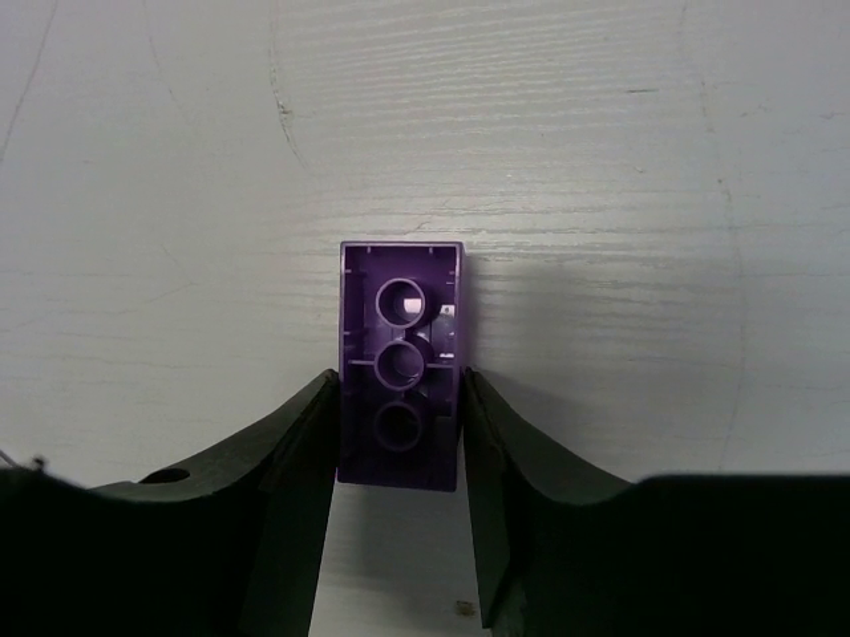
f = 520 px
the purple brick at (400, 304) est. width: 1.2 inches
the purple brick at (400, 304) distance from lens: 5.3 inches
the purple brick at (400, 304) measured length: 2.5 inches
